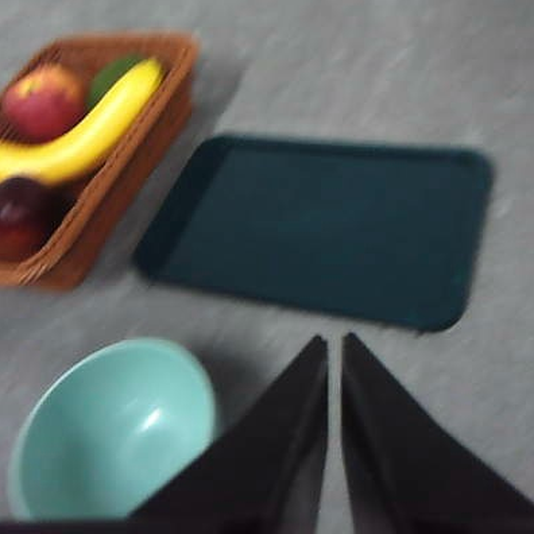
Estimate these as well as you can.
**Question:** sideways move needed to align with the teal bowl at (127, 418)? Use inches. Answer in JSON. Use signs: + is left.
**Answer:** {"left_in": 5.2}

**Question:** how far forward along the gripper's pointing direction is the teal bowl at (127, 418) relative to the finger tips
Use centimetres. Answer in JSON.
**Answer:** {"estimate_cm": 21.2}

